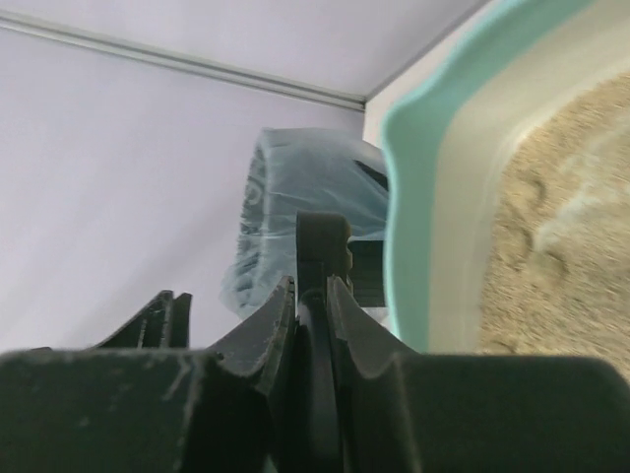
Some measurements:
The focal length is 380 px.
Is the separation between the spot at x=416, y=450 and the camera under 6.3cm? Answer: Yes
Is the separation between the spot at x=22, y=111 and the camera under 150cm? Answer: Yes
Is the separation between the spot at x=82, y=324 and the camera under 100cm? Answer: Yes
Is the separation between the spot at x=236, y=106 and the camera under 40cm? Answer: No
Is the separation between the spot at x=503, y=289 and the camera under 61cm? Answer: Yes
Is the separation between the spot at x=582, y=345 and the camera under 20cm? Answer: No
